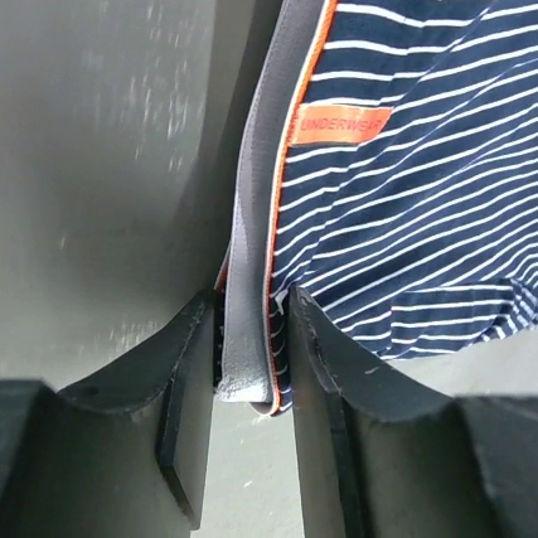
lateral correction for the orange tag located at (350,125) = right
the orange tag located at (350,125) distance from lens (inches) = 5.4
